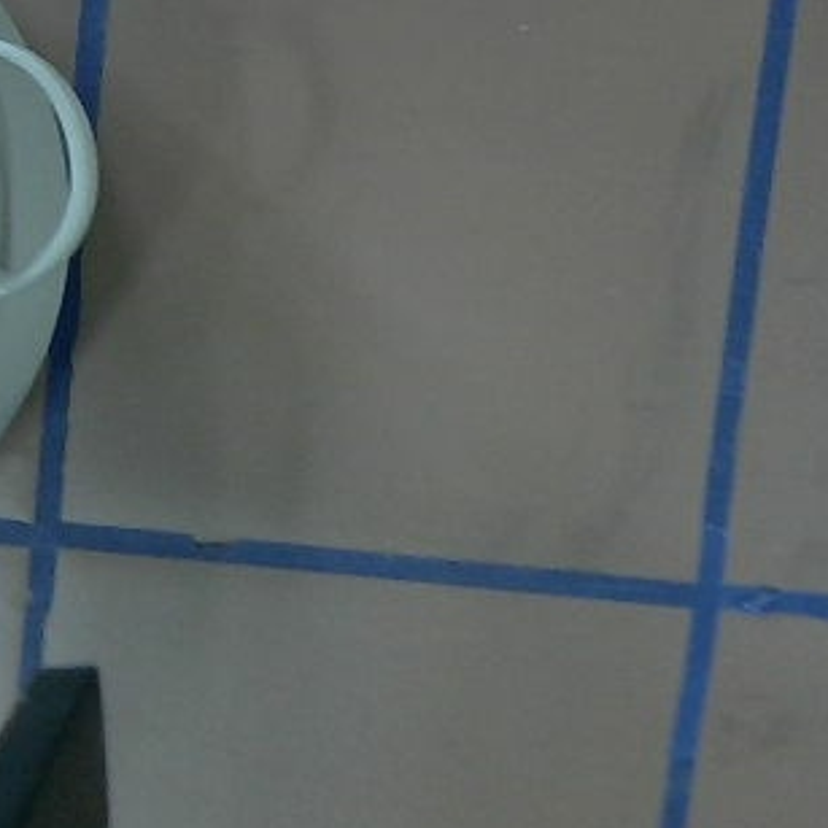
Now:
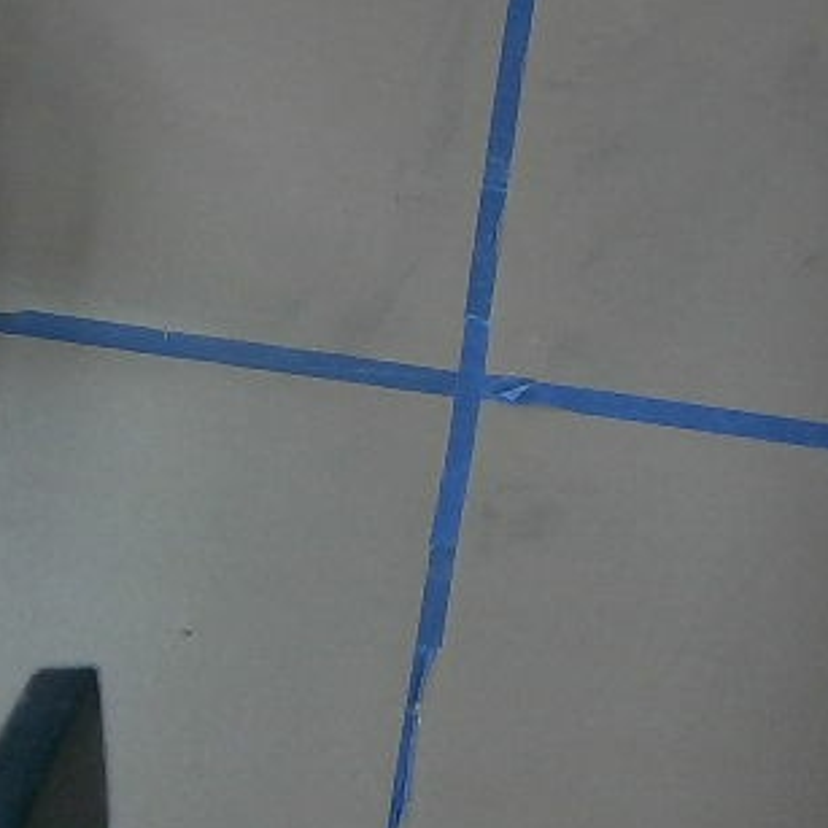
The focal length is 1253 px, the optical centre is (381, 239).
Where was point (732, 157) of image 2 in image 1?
out of view
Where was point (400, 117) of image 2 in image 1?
[628, 322]
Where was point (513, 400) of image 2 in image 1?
[755, 610]
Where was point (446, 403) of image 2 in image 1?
[683, 615]
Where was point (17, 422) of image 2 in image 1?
[239, 651]
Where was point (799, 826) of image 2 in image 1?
out of view
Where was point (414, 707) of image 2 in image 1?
out of view
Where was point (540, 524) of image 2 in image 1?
[785, 734]
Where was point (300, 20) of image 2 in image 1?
[518, 224]
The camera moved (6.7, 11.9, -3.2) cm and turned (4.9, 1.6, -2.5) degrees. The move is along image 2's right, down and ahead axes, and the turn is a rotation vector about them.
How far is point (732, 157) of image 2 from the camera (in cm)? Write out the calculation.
In image 1: out of view, so can't triangulate
Estimated depth ≈ 48.1 cm
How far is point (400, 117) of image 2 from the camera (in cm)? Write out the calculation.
In image 1: (628, 322)
Lens distortion: small
Without the rotation = (628, 322) rotated by (-4.9, -1.6, 2.5) degrees = (588, 440)
Disparity in y = 440 − 117 = 323 px
Pixels from centre = 440 − 239 = 201 px
Depth = (focal length × move down − pixels from centre × move ahead) ÷ disparity = (1253 × 11.9 − 201 × (-3.2)) ÷ 323 = (14910.7 − (-643.2)) ÷ 323 = 15553.9 ÷ 323 = 48.2 cm
